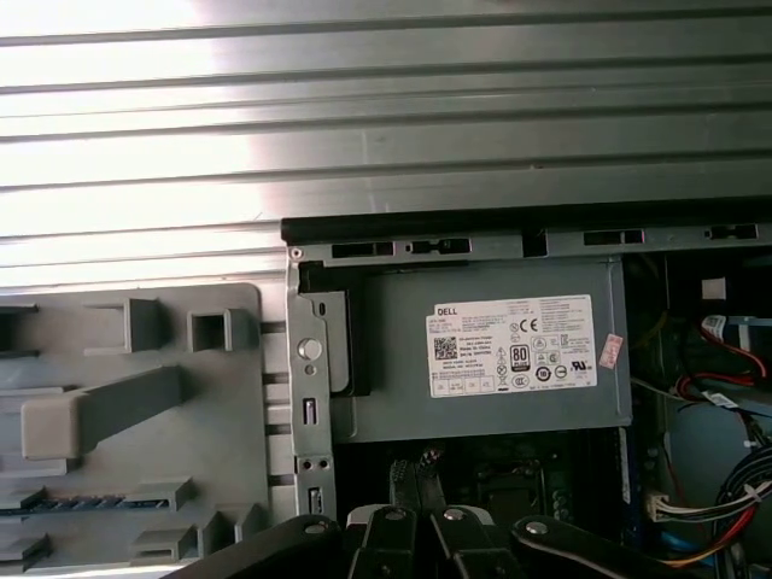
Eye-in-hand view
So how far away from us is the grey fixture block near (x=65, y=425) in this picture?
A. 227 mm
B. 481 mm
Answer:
A
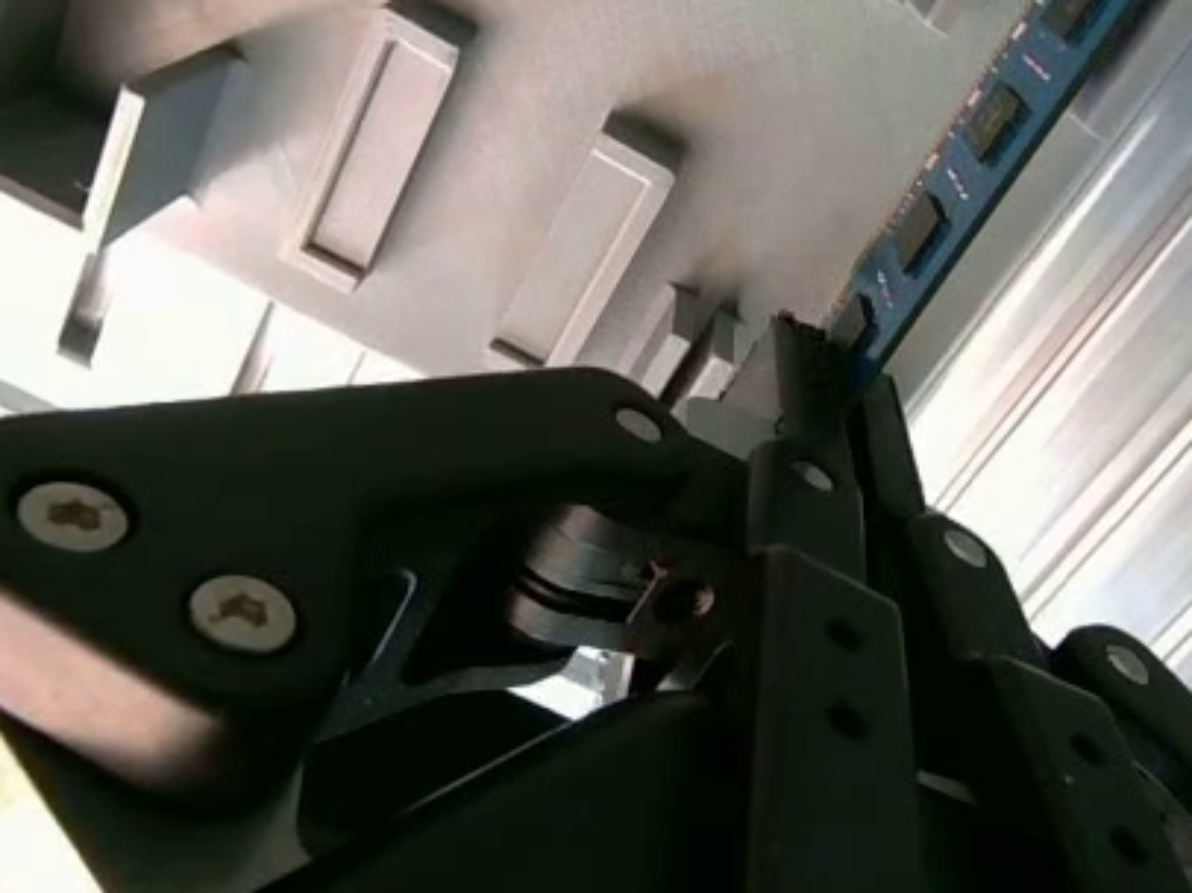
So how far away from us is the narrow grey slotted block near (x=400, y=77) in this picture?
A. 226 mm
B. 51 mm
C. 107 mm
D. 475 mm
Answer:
A
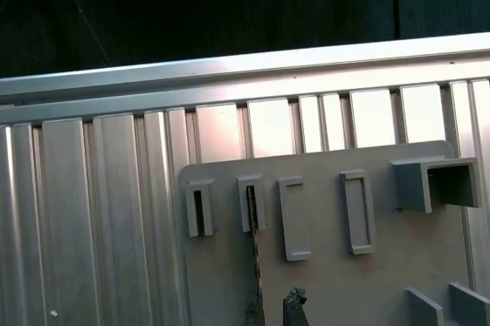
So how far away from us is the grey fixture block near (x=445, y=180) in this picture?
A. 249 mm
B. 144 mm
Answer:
A
